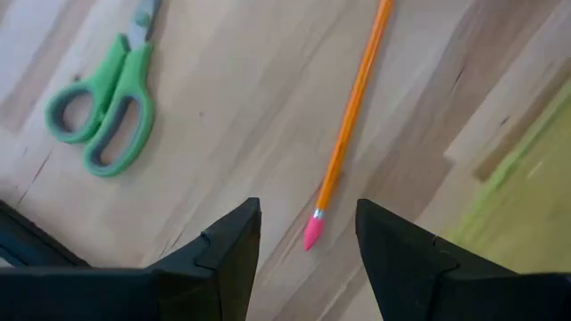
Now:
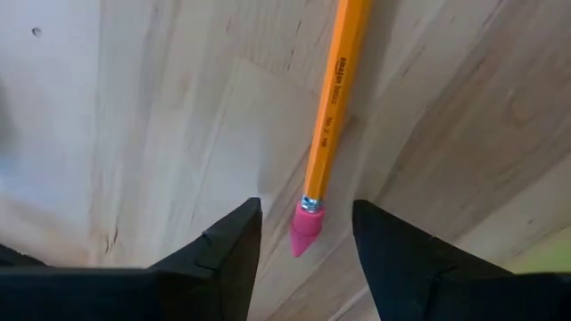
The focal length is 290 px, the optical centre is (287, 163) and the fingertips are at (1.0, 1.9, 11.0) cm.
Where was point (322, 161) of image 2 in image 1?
[328, 188]
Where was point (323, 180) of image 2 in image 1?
[328, 199]
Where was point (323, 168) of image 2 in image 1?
[328, 192]
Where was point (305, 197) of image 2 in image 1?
[317, 209]
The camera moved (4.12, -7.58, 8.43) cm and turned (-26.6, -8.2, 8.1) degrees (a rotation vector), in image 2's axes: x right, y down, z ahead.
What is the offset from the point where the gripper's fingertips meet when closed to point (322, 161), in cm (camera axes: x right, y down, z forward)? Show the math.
In image 1: (328, 188)
Lens distortion: small
With the camera's turn undone = (328, 188) rotated by (26.6, 8.2, -8.1) degrees = (370, 36)
Shift in y = 36 - 161 = -125 px
Pixels from centre = 36 - 163 = -127 px
Depth = (focal length × move down - pixels from centre × move ahead) / shift = (290 × (-7.58) - (-127) × 8.43) / (-125) = (-2198.2 - (-1070.61)) / (-125) = -1127.59 / (-125) = 9.0 cm
Right of the camera = (x - centre x) × depth / focal length = (322 - 287) × 9.0 / 290 = 1.1 cm
Down from the camera = (y - centre y) × depth / focal length = (161 - 163) × 9.0 / 290 = -0.1 cm
From the fingertips = (right, down, depth) - fingertips = (1.1, -0.1, 9.0) - (1.0, 1.9, 11.0) = (0.1, -2.0, -2.0) cm
Between the fingers? no
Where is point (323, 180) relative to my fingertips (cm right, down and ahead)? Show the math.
In image 1: (328, 199)
Lens distortion: small
With the camera's turn undone = (328, 199) rotated by (26.6, 8.2, -8.1) degrees = (371, 49)
Shift in y = 49 - 180 = -131 px
Pixels from centre = 49 - 163 = -114 px
Depth = (focal length × move down - pixels from centre × move ahead) / shift = (290 × (-7.58) - (-114) × 8.43) / (-131) = (-2198.2 - (-961.02)) / (-131) = -1237.18 / (-131) = 9.4 cm
Right of the camera = (x - centre x) × depth / focal length = (323 - 287) × 9.4 / 290 = 1.2 cm
Down from the camera = (y - centre y) × depth / focal length = (180 - 163) × 9.4 / 290 = 0.6 cm
From the fingertips = (right, down, depth) - fingertips = (1.2, 0.6, 9.4) - (1.0, 1.9, 11.0) = (0.2, -1.3, -1.6) cm
Between the fingers? maybe
